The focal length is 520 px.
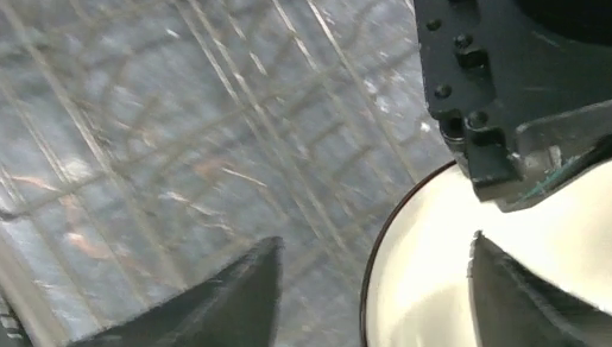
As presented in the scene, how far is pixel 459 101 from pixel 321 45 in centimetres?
35.0

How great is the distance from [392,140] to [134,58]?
0.210 metres

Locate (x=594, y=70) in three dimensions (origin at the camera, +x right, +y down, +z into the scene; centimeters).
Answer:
(5.2, -1.9, 8.7)

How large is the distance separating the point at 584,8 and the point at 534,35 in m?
0.013

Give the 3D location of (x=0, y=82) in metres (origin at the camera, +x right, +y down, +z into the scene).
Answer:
(-0.192, -0.057, 0.358)

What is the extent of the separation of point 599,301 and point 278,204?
0.263m

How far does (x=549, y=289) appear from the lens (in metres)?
0.096

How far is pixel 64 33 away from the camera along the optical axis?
37.8cm

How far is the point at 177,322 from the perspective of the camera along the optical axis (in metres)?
0.088

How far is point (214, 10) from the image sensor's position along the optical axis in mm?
418

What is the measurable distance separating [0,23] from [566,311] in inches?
15.40

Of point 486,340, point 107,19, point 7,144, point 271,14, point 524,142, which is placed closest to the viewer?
point 524,142

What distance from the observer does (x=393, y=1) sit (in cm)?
47.9

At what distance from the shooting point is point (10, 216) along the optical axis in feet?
1.119

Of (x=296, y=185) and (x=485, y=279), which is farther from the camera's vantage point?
(x=296, y=185)

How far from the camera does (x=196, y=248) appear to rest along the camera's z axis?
1.215 feet

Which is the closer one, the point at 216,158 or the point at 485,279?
the point at 485,279

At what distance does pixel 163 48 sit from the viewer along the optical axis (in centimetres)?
39.8

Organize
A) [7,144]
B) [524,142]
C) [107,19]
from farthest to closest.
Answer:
1. [107,19]
2. [7,144]
3. [524,142]

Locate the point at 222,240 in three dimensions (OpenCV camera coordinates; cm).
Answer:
(-5.8, 4.8, 37.7)

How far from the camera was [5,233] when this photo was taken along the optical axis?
33.8 cm

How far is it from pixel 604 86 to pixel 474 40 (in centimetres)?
2.8

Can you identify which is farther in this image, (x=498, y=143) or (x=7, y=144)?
(x=7, y=144)
